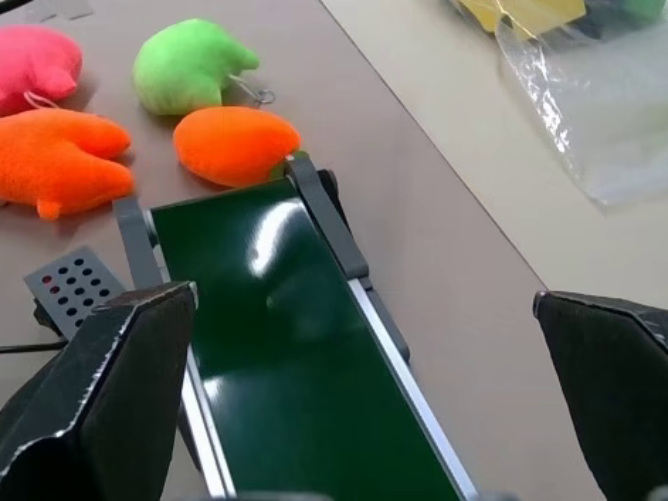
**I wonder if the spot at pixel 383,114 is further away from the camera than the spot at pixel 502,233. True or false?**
True.

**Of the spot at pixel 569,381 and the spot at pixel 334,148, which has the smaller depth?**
spot at pixel 569,381

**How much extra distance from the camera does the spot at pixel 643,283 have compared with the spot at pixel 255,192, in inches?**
2

